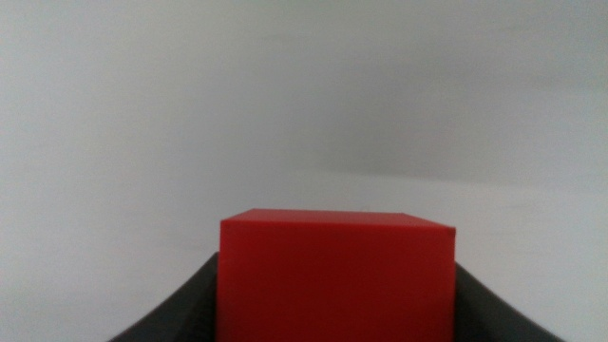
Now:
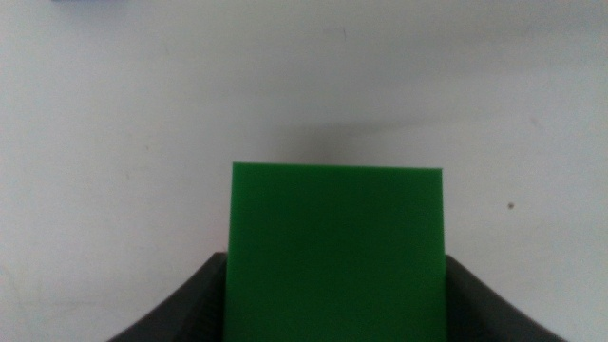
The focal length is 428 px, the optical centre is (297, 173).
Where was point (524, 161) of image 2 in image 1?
[504, 251]
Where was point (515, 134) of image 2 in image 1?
[503, 211]
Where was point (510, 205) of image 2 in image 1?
hidden
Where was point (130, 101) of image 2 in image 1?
[46, 73]
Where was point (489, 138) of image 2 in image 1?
[466, 209]
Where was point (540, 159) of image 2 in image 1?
[526, 251]
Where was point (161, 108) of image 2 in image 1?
[78, 89]
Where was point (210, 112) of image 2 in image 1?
[130, 105]
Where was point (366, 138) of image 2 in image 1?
[307, 175]
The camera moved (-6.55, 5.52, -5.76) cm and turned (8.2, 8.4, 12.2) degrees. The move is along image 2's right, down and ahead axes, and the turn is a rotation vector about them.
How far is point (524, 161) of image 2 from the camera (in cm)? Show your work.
Same point in image 1: (504, 251)
Lens distortion: small
Without the rotation = (504, 251) rotated by (-8.2, -8.4, -12.2) degrees = (454, 271)
Shift in y = 271 - 161 = 110 px
Pixels from centre = 271 - 173 = 98 px
Depth = (focal length * move down - pixels from centre * move ahead) / shift = (428 * 5.52 - 98 * (-5.76)) / 110 = (2362.56 - (-564.48)) / 110 = 2927.04 / 110 = 26.6 cm
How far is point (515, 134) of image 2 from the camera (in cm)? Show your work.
Same point in image 1: (503, 211)
Lens distortion: small
Without the rotation = (503, 211) rotated by (-8.2, -8.4, -12.2) degrees = (443, 233)
Shift in y = 233 - 134 = 99 px
Pixels from centre = 233 - 173 = 60 px
Depth = (focal length * move down - pixels from centre * move ahead) / shift = (428 * 5.52 - 60 * (-5.76)) / 99 = (2362.56 - (-345.6)) / 99 = 2708.16 / 99 = 27.4 cm
